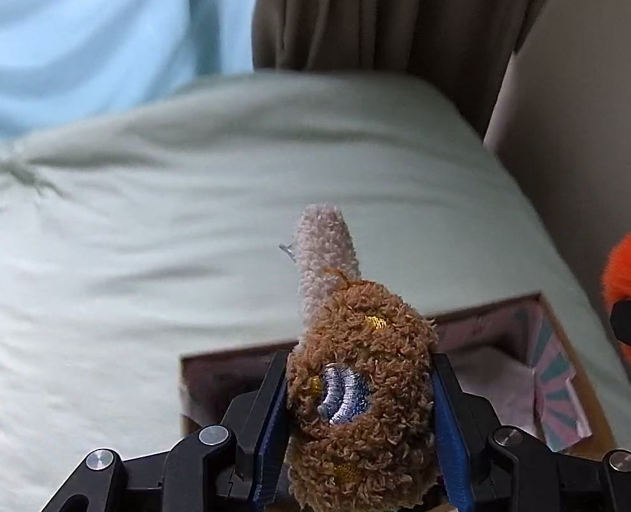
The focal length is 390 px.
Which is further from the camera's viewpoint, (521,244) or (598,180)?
(598,180)

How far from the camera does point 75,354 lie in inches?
14.79

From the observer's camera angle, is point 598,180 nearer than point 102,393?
No

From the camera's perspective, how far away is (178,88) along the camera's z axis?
2.088 feet

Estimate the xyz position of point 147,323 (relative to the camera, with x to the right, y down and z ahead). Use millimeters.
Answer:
(-188, 73, 403)

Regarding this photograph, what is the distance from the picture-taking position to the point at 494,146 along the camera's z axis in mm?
812

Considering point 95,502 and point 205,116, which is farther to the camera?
point 205,116

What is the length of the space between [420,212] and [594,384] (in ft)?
1.020

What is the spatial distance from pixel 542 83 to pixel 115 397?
2.782 ft

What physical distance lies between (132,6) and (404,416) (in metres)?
0.952

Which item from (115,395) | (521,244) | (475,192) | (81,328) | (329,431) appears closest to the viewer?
(329,431)

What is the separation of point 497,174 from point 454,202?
11.0 centimetres

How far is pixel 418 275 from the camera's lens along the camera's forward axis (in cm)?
44.0

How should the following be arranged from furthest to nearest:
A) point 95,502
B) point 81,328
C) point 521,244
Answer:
point 521,244
point 81,328
point 95,502

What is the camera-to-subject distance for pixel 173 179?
20.99 inches

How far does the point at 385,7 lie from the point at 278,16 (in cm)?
22.1

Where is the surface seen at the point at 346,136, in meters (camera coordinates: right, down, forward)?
(0.045, -0.183, 0.581)

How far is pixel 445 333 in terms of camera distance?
0.312 m

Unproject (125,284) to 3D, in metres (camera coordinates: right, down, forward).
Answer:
(-0.230, 0.032, 0.432)

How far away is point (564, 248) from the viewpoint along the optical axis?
0.642 meters

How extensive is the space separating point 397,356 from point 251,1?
35.18 inches

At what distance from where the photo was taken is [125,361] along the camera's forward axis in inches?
14.77

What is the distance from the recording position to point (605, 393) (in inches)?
13.00
